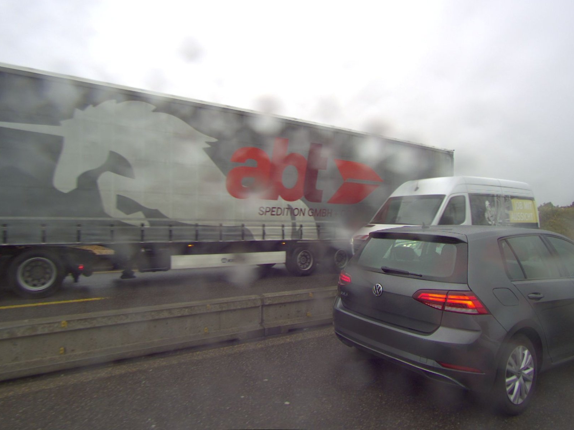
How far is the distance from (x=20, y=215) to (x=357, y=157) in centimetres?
847

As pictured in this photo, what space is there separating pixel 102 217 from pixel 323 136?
5.89 meters

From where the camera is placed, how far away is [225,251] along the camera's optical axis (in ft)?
36.0

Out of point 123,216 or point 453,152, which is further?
point 453,152

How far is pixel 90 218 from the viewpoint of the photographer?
6.78 m

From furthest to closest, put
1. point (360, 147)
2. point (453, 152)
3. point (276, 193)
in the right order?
point (453, 152), point (360, 147), point (276, 193)

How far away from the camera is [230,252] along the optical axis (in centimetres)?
1109

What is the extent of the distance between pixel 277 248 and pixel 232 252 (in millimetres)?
2498

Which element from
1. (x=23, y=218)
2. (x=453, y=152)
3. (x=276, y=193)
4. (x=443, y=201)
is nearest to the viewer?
(x=23, y=218)

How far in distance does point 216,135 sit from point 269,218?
7.75 feet

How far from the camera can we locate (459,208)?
9.01 meters

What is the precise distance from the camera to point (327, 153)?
10114mm

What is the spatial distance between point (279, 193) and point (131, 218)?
3.73 meters

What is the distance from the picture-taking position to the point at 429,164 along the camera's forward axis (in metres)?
12.5

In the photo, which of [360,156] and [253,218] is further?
[360,156]

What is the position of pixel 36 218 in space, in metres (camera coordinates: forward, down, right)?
(6.31, 0.06, -4.64)

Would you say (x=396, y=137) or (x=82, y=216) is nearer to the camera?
(x=82, y=216)

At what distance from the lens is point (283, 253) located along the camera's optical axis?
369 inches

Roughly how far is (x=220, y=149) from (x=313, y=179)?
284cm

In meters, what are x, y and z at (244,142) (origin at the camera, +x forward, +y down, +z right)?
(8.55, -1.70, -1.05)

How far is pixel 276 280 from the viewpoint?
30.1 feet

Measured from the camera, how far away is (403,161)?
1178cm

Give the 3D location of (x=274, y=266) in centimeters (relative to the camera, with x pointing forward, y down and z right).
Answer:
(915, 129, -33)
